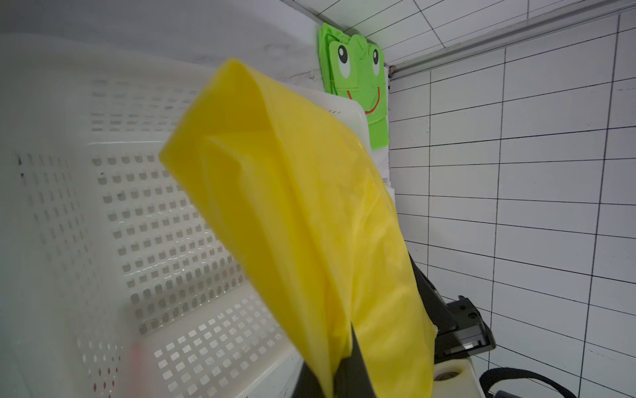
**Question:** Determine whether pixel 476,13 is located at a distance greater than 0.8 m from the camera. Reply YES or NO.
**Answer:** NO

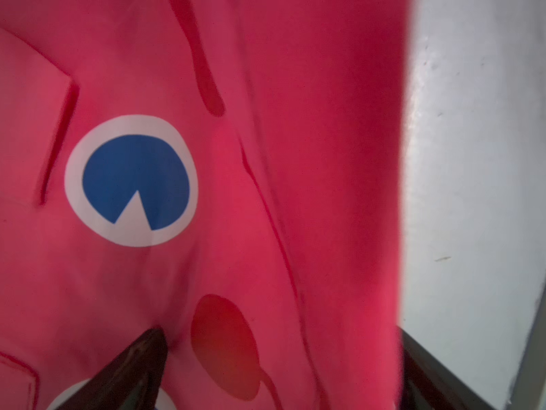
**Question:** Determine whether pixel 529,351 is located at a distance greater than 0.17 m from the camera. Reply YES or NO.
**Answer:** NO

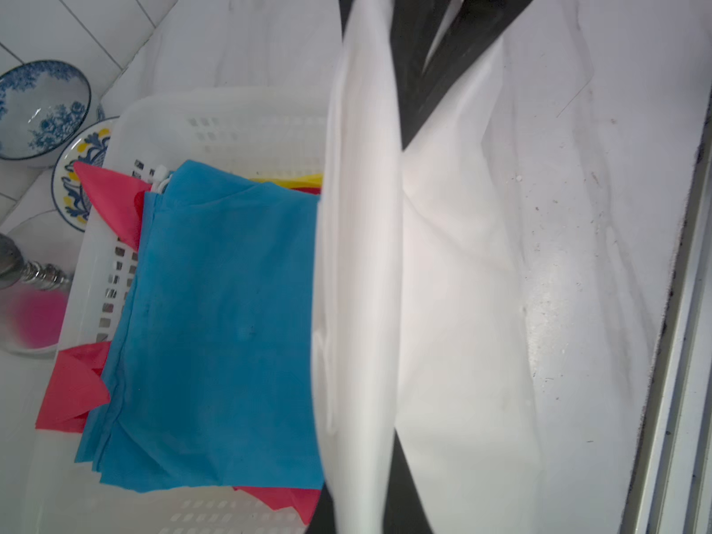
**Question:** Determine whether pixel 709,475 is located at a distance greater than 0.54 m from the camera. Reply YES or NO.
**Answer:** NO

